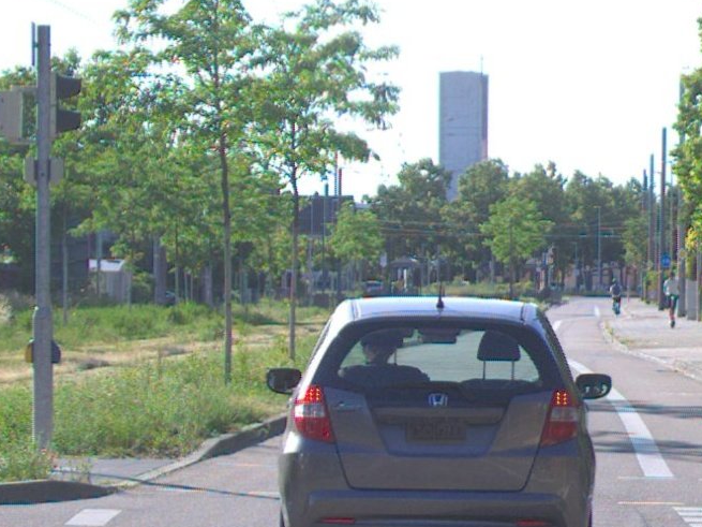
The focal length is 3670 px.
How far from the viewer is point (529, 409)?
18.4 meters

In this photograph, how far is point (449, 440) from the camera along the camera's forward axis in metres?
18.5

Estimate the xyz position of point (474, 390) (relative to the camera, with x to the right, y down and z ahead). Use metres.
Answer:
(0.61, 0.63, 18.43)

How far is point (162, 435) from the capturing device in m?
32.5

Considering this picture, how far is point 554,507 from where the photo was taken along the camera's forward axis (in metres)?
18.4

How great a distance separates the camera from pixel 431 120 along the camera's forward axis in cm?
5582

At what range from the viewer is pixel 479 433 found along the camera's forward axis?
1844cm

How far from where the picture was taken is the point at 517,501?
1837 cm

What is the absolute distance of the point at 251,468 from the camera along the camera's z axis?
3147cm

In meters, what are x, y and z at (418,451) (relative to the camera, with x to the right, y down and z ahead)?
(0.34, 0.93, 18.36)

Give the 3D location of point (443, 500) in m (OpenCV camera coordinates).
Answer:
(0.46, 1.18, 18.37)

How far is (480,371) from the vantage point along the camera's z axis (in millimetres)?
18497
